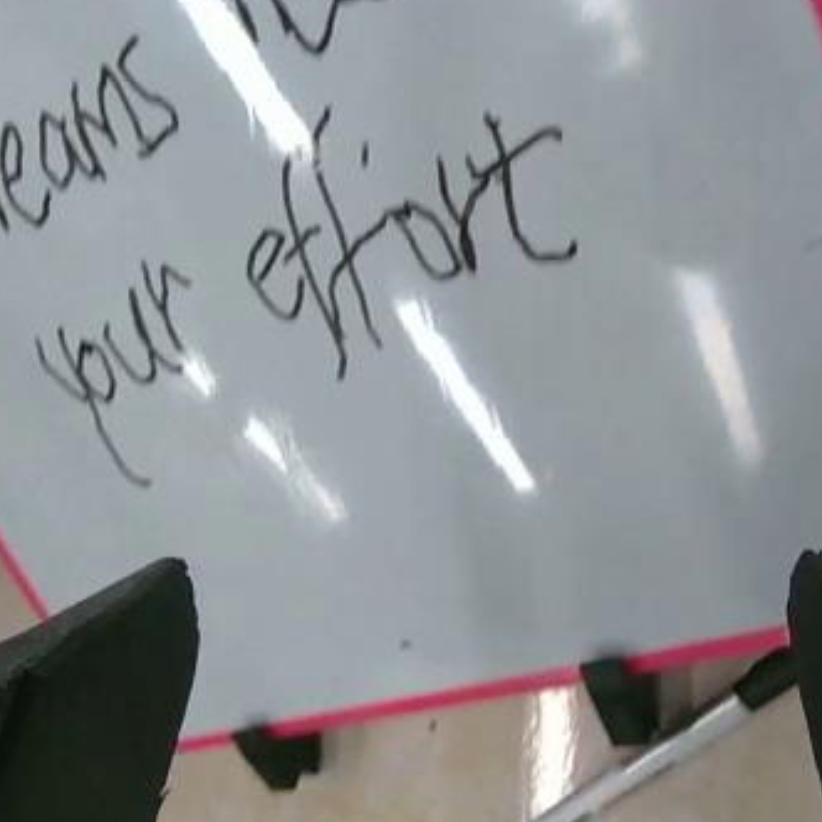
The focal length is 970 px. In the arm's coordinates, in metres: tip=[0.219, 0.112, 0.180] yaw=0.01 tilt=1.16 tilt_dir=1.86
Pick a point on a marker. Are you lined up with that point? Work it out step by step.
Marker: at (773, 674)
Where the gripper would land if it went straight down: (769, 609)
Offset right in the picture ≈ -0.008 m
Offset up in the picture ≈ -0.017 m
Picture right, in the arm's axes = (cos(yaw), sin(yaw)) = (cos(0.01), sin(0.01)) = (1.000, 0.010)
Picture up, in the arm's axes = (-sin(yaw), cos(yaw)) = (-0.010, 1.000)
Move = offset right · picture right + offset up · picture up = -0.008 · (1.000, 0.010) + (-0.017) · (-0.010, 1.000) = (-0.008, -0.017) m
New position = tip + move = (0.219, 0.112) + (-0.008, -0.017) = (0.211, 0.095) m
Length of the move = √((-0.008)² + (-0.017)²) = 0.019 m
Lined up (within 0.02 m)? 0.019 < 0.02, so yes
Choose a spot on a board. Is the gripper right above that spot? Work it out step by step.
Board: at (392, 233)
Where the gripper would land if it went straight down: (769, 609)
Offset right in the picture ≈ -0.074 m
Offset up in the picture ≈ 0.098 m
Picture right, in the arm's axes = (cos(yaw), sin(yaw)) = (cos(0.01), sin(0.01)) = (1.000, 0.010)
Picture up, in the arm's axes = (-sin(yaw), cos(yaw)) = (-0.010, 1.000)
Move = offset right · picture right + offset up · picture up = -0.074 · (1.000, 0.010) + 0.098 · (-0.010, 1.000) = (-0.075, 0.097) m
New position = tip + move = (0.219, 0.112) + (-0.075, 0.097) = (0.144, 0.209) m
Length of the move = √((-0.075)² + 0.097²) = 0.123 m
Lined up (within 0.02 m)? 0.123 ≥ 0.02, so no
